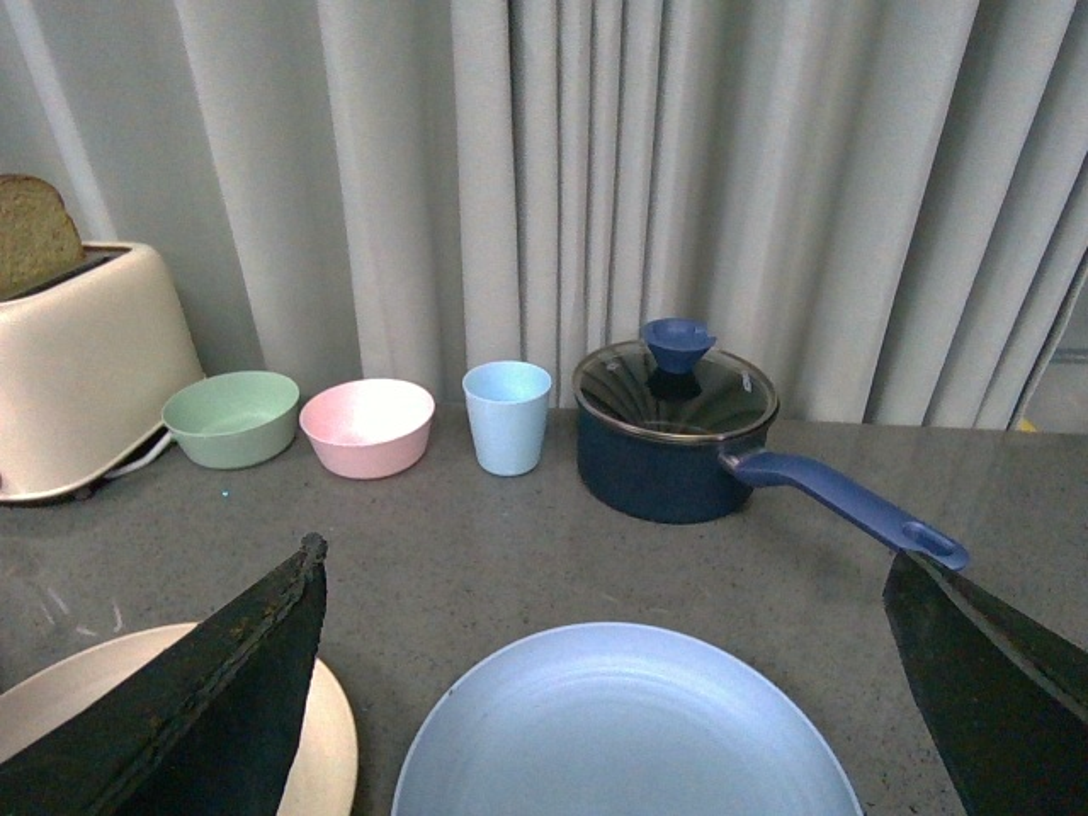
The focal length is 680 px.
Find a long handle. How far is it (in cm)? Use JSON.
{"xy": [842, 497], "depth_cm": 42.4}
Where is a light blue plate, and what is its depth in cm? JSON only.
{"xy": [621, 731], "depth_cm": 37.9}
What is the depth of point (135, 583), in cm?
48.1
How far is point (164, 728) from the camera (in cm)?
6.4
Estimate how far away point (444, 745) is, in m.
0.350
